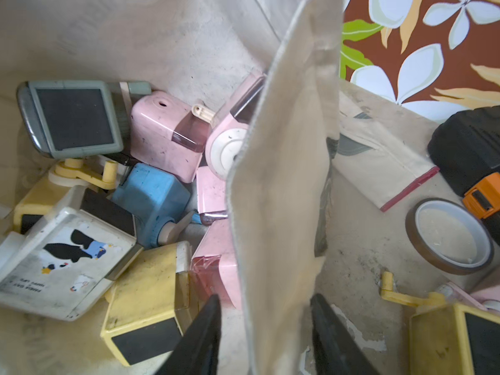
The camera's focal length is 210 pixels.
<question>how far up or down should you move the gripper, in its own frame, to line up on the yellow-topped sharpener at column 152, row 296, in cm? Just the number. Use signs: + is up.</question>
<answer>-5.3</answer>
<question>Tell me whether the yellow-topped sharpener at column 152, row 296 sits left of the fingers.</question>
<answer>yes</answer>
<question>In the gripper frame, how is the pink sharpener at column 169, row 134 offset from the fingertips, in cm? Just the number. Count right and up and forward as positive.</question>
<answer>(-9.2, 4.0, 13.4)</answer>
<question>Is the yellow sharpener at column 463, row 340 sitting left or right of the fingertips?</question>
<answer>right</answer>
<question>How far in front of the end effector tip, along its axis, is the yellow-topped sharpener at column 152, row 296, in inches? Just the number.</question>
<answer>1.8</answer>
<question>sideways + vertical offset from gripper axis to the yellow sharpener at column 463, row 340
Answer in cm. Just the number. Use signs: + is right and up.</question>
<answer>(13.3, -6.2)</answer>
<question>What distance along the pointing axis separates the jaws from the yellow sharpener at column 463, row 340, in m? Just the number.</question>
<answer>0.022</answer>
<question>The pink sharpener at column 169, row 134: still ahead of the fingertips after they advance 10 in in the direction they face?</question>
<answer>no</answer>
